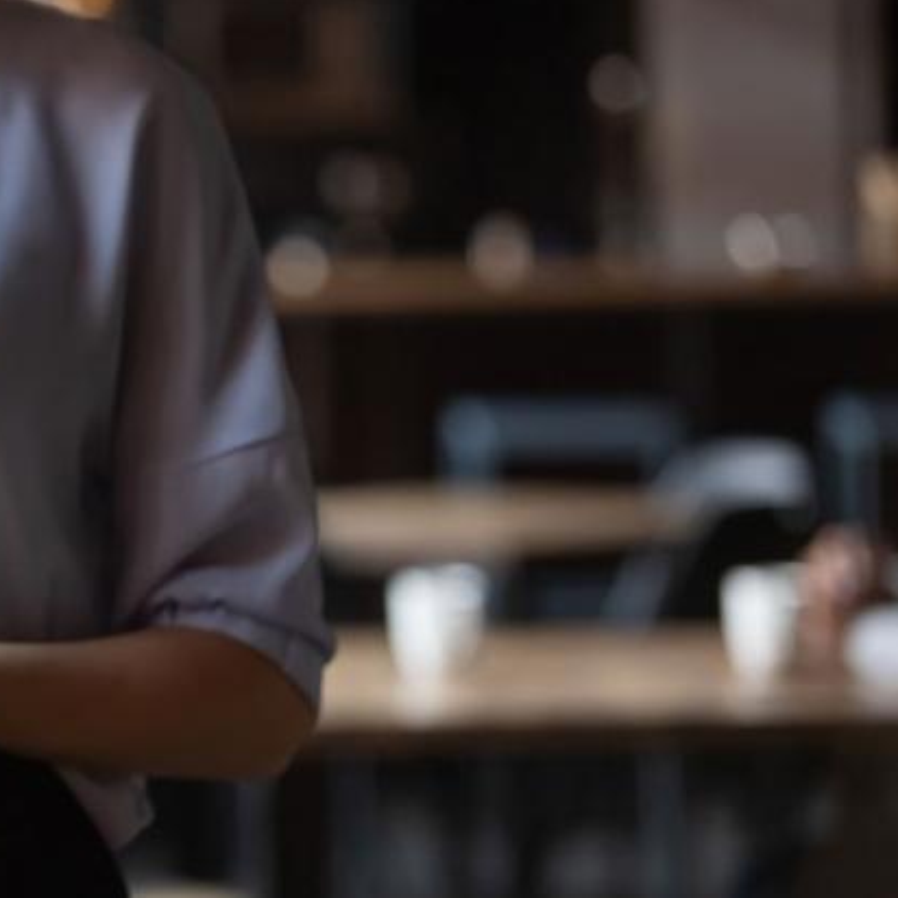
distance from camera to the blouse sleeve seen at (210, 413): 196 cm
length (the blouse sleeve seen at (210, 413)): 32 cm
